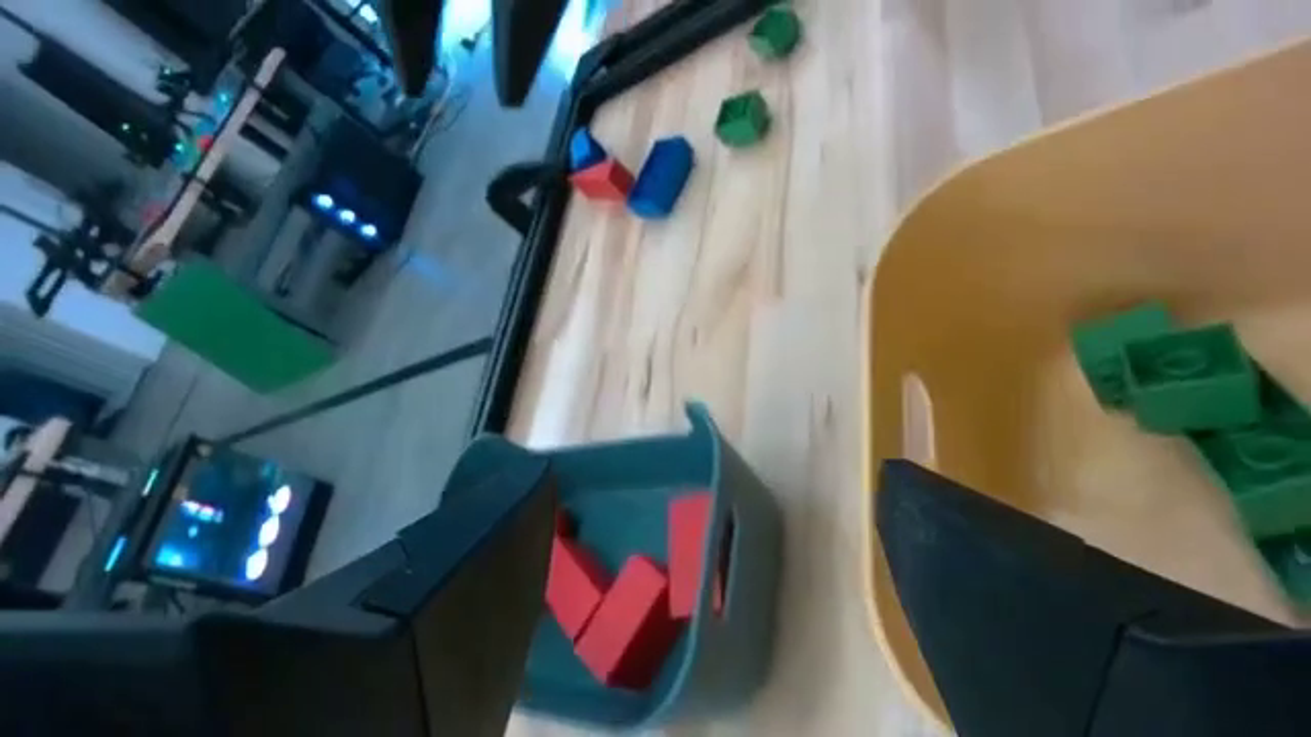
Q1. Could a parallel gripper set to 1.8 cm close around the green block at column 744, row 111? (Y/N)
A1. N.

